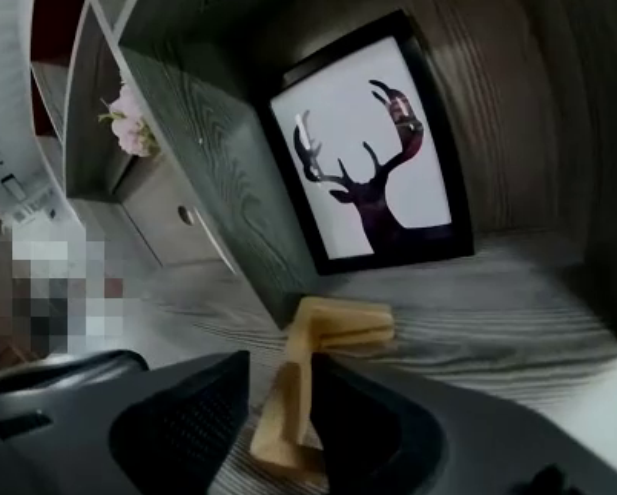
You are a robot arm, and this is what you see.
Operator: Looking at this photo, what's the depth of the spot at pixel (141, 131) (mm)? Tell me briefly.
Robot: Depth: 163 mm.
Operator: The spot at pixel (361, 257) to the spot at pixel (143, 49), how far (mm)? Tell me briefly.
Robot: roughly 258 mm
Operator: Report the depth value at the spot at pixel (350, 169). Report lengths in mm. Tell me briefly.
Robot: 197 mm, roughly.
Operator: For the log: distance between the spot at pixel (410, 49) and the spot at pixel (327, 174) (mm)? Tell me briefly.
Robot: Approximately 122 mm.
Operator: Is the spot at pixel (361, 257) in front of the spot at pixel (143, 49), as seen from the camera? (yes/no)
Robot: no
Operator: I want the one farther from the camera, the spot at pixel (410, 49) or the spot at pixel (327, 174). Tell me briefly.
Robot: the spot at pixel (327, 174)
